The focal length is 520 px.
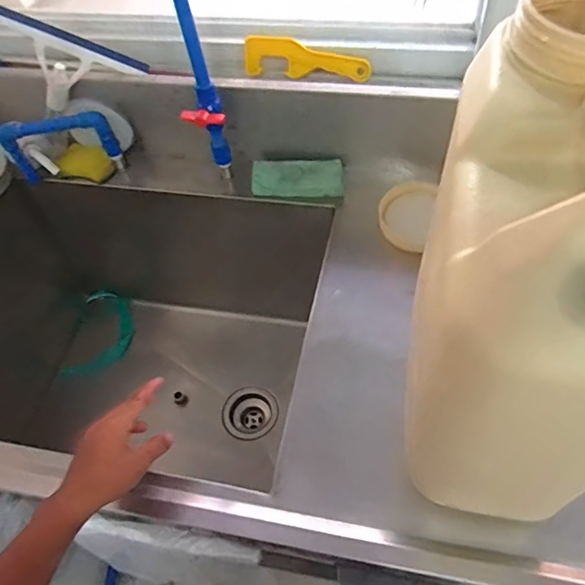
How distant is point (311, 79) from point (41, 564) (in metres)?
0.73

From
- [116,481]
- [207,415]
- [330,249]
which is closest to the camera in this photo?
[116,481]

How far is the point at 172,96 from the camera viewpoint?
84.3 cm

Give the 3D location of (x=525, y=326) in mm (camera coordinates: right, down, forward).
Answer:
(126, 19, 277)

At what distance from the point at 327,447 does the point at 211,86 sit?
53.1cm

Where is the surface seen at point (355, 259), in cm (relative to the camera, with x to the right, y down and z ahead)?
(9.7, -5.1, 79.0)

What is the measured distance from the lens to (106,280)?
4.006 feet

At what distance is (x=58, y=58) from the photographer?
0.86 m

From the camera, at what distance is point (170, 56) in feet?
3.15

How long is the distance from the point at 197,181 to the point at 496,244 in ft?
2.32

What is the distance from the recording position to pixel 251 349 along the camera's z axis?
3.879ft

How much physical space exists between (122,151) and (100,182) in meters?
0.07

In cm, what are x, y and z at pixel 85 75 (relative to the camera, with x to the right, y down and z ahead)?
(-33.2, -34.8, 85.0)

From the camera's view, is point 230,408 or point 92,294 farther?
point 92,294

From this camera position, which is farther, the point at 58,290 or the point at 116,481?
the point at 58,290

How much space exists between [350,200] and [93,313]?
0.69m

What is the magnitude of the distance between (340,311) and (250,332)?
18.51 inches

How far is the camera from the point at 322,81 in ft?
2.69

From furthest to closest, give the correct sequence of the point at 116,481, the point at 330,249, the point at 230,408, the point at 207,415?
the point at 207,415, the point at 230,408, the point at 330,249, the point at 116,481

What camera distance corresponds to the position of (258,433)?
1.08 m

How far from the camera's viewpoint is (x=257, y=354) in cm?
118.4

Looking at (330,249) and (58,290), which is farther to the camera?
(58,290)

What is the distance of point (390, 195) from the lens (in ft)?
2.72
